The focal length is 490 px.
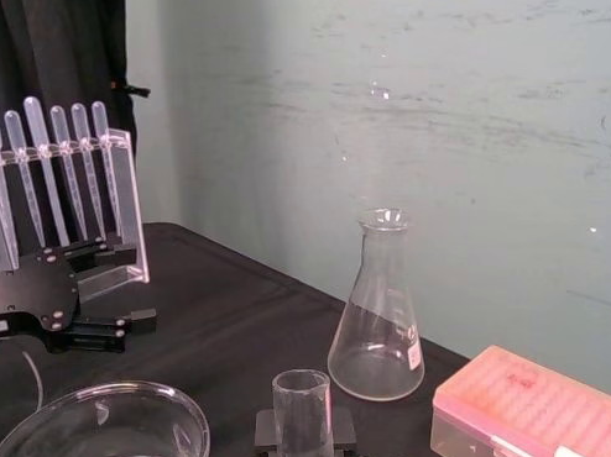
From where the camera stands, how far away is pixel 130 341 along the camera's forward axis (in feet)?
1.621

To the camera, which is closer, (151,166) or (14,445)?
(14,445)

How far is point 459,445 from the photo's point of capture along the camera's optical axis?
1.099 feet

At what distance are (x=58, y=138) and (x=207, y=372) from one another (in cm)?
30.0

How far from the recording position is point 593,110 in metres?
0.577

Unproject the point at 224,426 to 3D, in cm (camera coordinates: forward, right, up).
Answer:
(38.1, -6.5, -16.0)

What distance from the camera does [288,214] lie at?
40.56 inches

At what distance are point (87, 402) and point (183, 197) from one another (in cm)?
113.8

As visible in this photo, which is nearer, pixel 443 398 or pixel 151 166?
pixel 443 398

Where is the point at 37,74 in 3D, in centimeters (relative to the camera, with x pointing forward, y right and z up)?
(79.8, -44.9, 25.8)

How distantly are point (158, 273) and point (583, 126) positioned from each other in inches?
21.70

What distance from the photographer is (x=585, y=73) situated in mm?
574

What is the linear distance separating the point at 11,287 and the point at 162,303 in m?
0.244

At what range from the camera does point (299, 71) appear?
0.896 meters

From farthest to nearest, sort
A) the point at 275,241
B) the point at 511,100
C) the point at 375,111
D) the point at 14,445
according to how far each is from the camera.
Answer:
the point at 275,241 > the point at 375,111 > the point at 511,100 > the point at 14,445

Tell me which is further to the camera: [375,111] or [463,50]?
[375,111]

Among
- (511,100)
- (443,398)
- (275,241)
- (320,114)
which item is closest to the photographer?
(443,398)

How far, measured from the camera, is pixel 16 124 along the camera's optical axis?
0.476 meters

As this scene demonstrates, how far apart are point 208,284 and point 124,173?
17.0 centimetres

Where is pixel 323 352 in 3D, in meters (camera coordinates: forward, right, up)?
(0.474, 0.017, -0.122)

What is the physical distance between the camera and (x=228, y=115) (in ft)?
3.583

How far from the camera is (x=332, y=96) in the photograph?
85.8 cm

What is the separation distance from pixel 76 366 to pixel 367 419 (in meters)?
0.284
